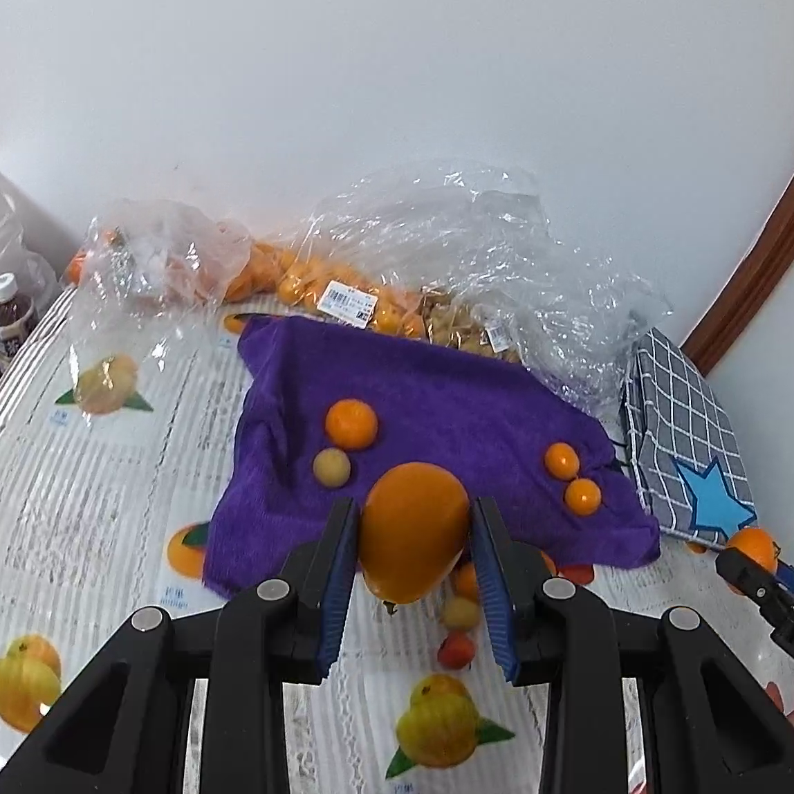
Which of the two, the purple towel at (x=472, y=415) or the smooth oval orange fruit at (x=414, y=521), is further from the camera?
That would be the purple towel.
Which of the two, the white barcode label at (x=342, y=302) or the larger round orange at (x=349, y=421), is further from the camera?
That would be the white barcode label.
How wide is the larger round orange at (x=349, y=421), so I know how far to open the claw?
I'd say 4.0 cm.
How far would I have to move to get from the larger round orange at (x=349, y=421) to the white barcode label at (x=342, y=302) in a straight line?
About 17.8 cm.
